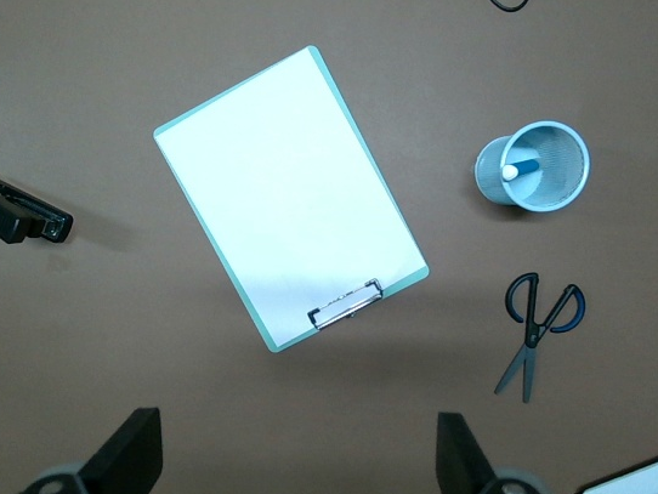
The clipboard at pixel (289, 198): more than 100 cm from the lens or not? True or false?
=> false
